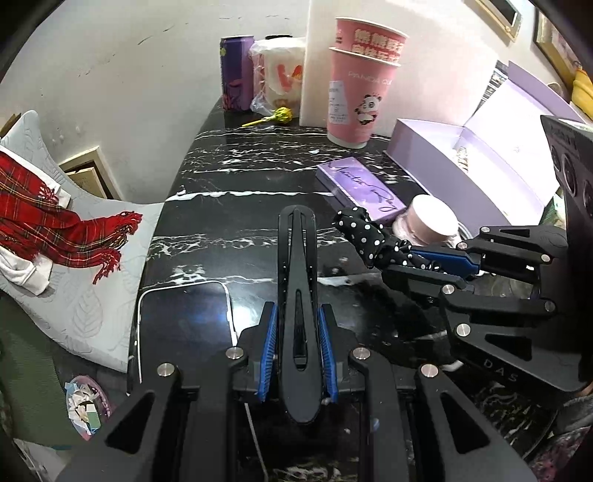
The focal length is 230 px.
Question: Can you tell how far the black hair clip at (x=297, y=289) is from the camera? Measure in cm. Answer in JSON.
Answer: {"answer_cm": 11.6}

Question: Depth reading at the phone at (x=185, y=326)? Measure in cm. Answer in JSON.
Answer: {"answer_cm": 13.1}

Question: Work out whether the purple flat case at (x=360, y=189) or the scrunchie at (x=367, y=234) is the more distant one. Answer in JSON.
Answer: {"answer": "purple flat case"}

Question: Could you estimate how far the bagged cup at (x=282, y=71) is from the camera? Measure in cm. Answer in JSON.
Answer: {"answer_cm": 26.0}

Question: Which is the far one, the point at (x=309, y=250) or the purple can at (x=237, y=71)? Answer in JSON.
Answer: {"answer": "purple can at (x=237, y=71)"}

